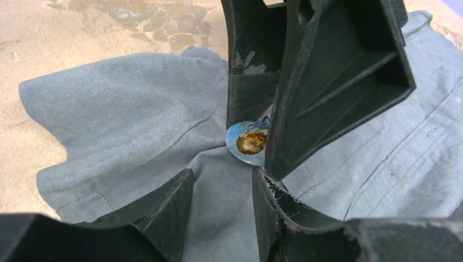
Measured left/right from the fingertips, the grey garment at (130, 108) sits 7 cm to the left.
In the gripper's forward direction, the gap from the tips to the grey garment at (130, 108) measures 4 cm.
